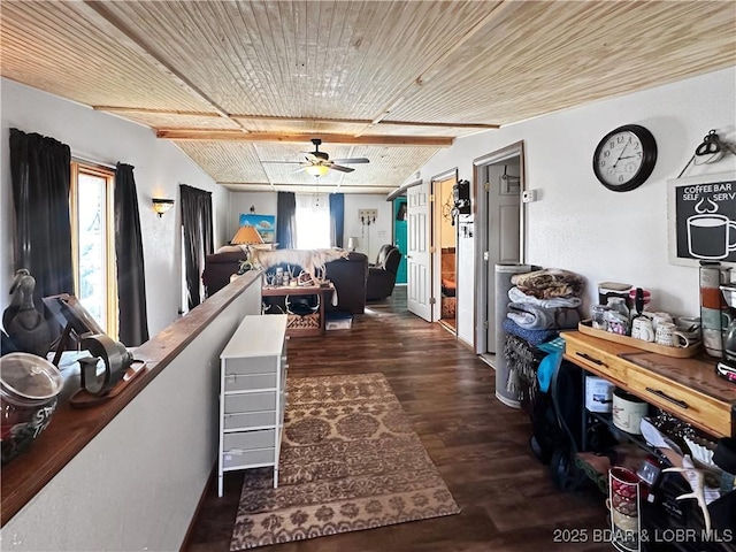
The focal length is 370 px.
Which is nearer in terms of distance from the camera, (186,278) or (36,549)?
(36,549)

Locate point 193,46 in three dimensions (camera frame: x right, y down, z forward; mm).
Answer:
(-907, -1195, 1950)

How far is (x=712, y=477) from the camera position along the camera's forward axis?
1.39 meters

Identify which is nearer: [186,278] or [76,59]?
[76,59]

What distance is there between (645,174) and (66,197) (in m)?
3.78

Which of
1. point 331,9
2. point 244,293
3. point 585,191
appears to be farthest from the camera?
point 244,293

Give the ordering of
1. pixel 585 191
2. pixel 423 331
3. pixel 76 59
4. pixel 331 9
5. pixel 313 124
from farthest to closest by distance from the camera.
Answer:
1. pixel 423 331
2. pixel 313 124
3. pixel 585 191
4. pixel 76 59
5. pixel 331 9

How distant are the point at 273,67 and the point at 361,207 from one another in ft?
24.6

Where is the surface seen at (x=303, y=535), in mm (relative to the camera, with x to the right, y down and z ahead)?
(-295, 1177, 1699)

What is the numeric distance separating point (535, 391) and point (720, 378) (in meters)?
1.04

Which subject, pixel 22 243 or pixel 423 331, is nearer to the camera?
pixel 22 243

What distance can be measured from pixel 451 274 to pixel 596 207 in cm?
378

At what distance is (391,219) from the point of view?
386 inches

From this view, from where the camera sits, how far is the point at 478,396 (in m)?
3.10

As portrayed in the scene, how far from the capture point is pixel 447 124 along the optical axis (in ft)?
11.9

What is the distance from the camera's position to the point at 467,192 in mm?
4184

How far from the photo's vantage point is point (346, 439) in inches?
96.4

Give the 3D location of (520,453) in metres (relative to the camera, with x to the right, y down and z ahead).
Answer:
(0.94, 1.10, 2.31)

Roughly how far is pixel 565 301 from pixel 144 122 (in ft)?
14.0

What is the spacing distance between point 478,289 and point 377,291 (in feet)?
11.0

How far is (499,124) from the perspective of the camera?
11.5 feet

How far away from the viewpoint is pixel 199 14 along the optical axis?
1615 mm

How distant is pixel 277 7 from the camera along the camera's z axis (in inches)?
61.6
